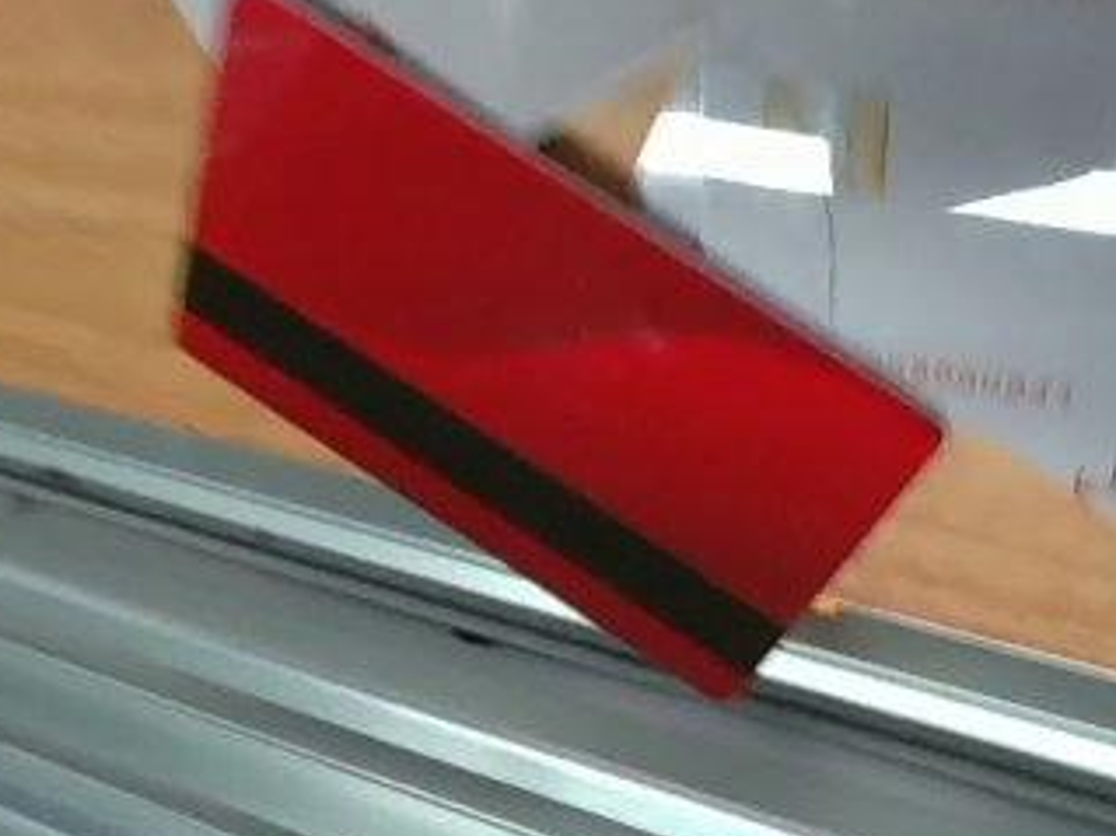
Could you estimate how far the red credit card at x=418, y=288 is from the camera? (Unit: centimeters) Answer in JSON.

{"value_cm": 15.3}

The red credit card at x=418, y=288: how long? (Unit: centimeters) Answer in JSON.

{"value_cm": 8.4}

